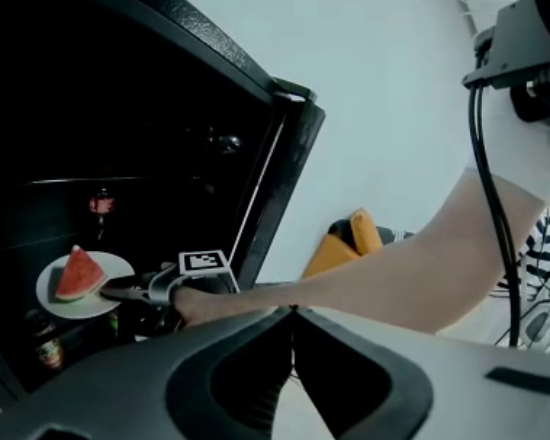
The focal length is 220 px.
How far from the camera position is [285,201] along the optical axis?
1.170 ft

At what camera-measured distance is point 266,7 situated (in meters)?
0.58

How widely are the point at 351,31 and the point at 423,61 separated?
672mm

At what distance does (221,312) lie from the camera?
23.4 cm

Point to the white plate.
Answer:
(92, 307)

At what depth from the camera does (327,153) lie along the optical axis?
106.1cm

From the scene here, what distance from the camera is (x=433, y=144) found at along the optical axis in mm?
1507

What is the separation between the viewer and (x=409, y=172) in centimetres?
152.6

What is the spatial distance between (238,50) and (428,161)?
2.02 metres

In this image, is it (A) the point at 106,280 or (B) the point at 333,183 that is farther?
(B) the point at 333,183

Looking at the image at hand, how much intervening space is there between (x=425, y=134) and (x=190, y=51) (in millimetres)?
1834

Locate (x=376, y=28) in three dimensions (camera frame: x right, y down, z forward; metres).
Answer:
(0.485, -0.940, 0.777)

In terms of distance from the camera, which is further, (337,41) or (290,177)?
(337,41)

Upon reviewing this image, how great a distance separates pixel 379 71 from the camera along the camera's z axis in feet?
3.04

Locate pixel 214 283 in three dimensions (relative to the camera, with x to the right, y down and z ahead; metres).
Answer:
(-0.081, 0.085, 0.285)

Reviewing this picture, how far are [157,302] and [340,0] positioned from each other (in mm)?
1173

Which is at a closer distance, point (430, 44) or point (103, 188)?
point (103, 188)

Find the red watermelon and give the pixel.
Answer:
[80, 269]

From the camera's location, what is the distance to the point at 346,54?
80.3 centimetres
